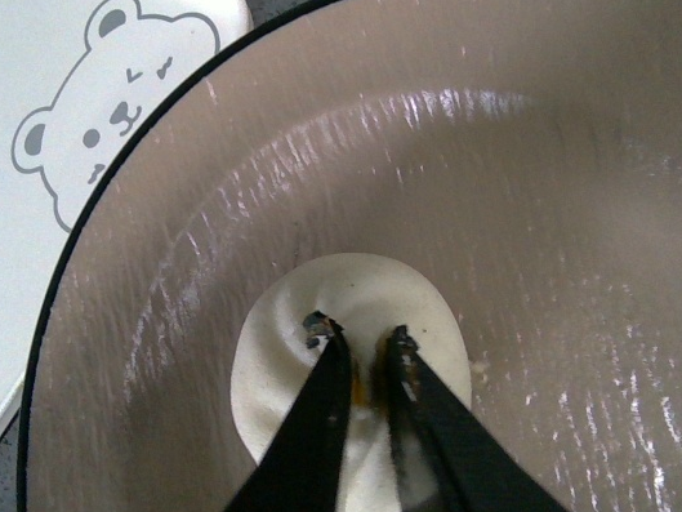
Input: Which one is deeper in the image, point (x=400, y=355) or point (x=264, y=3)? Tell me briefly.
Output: Of the pair point (x=264, y=3) and point (x=400, y=355), the one farther out is point (x=264, y=3).
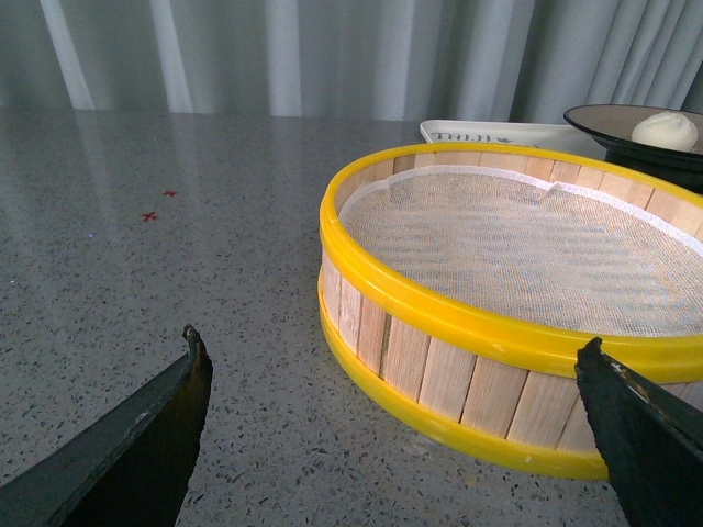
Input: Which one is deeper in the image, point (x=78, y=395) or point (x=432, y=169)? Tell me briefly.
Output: Of the pair point (x=432, y=169) and point (x=78, y=395), the one farther out is point (x=432, y=169).
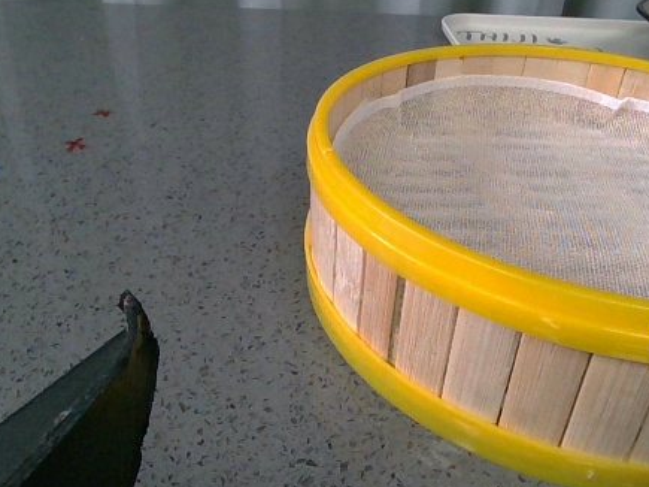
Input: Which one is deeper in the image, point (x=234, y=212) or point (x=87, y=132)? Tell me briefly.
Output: Of the pair point (x=87, y=132) and point (x=234, y=212), the one farther out is point (x=87, y=132).
